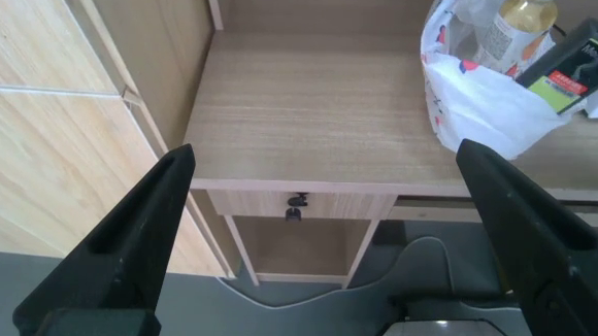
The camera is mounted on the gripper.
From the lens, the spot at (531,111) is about 433 mm away.
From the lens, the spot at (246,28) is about 643 mm away.
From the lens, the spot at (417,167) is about 479 mm away.
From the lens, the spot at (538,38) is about 466 mm away.
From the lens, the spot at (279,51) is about 608 mm away.
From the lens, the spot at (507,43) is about 477 mm away.
